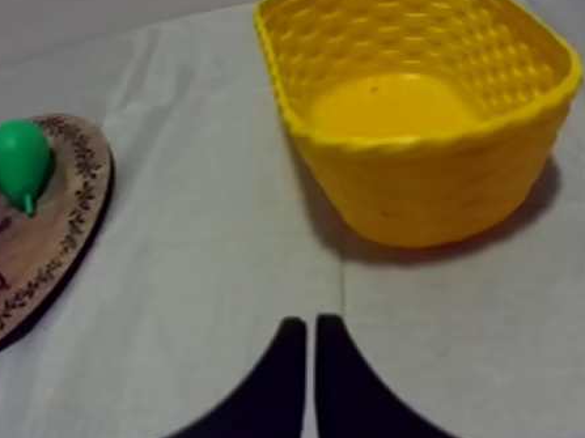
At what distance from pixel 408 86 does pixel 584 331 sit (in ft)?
0.835

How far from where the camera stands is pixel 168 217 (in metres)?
0.369

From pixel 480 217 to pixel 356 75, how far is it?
0.651ft

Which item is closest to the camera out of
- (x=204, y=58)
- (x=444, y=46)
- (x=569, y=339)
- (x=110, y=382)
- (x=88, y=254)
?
(x=569, y=339)

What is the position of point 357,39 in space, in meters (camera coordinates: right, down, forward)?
(0.054, -0.152, 0.412)

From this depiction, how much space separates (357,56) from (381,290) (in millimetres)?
221

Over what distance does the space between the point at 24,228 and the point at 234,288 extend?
0.707ft

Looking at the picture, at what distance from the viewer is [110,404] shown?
276mm

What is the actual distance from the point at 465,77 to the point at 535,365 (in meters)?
0.246

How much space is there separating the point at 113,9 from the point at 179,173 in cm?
35.1

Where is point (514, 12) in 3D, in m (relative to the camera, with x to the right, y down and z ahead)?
(0.152, -0.144, 0.307)

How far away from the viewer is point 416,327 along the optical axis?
0.901 feet

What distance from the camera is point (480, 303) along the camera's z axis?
27.6cm

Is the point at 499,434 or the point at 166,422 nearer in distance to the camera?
the point at 499,434

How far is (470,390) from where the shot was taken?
24.4cm

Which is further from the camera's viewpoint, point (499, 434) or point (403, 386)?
point (403, 386)

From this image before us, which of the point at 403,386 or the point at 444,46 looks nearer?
the point at 403,386

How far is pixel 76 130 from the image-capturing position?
0.460m

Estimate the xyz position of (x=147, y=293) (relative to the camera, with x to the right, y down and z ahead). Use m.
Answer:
(-0.096, 0.049, 0.326)

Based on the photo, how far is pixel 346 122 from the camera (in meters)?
0.402

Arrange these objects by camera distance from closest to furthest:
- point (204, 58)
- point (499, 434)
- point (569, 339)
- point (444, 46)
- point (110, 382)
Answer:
point (499, 434)
point (569, 339)
point (110, 382)
point (444, 46)
point (204, 58)

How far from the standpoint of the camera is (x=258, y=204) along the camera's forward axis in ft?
1.181

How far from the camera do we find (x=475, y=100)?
1.249 feet
